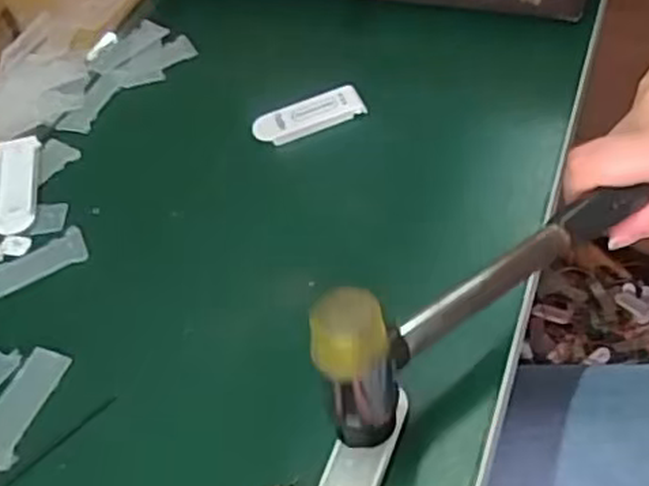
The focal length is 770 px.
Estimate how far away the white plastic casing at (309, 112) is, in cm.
40.6
